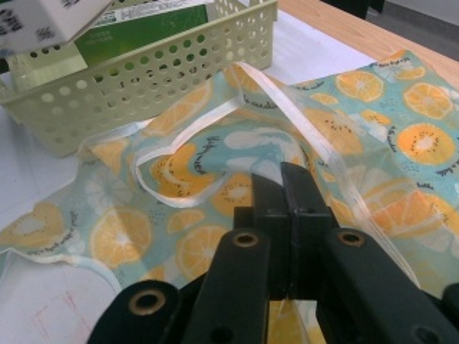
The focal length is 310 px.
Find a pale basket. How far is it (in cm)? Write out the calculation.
Location: (141, 79)
Endpoints: (9, 113), (271, 42)
Size in pixels = √((271 - 9)² + (113 - 42)²) = 271 px
Real size ≈ 26.8 cm
Distance = focal length · real size / size in pixels = 310 · 26.8 / 271 = 30.7 cm
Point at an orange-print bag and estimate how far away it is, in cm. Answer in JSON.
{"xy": [408, 144], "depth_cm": 28.2}
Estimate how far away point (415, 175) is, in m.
0.263
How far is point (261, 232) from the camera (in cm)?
7.5
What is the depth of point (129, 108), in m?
0.322
